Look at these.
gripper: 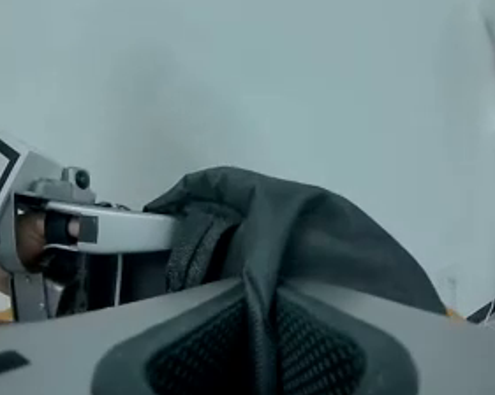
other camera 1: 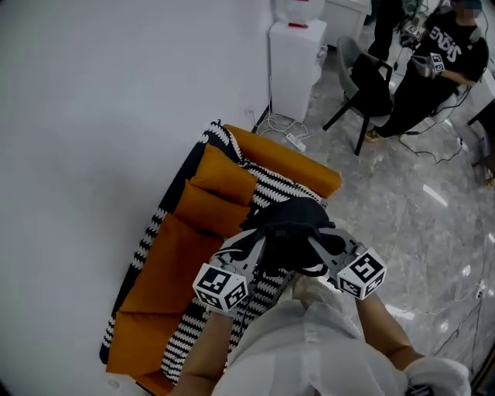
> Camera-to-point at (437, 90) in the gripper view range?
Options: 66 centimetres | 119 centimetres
66 centimetres
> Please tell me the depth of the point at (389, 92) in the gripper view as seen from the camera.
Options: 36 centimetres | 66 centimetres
66 centimetres
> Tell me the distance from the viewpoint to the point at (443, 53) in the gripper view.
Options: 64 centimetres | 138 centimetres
64 centimetres
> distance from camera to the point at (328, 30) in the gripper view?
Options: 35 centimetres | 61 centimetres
61 centimetres
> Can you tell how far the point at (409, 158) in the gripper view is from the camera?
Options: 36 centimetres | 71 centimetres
71 centimetres
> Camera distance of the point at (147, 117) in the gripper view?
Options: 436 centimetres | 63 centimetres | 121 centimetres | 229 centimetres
63 centimetres
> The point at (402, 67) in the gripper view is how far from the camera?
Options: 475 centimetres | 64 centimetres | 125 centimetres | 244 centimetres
64 centimetres
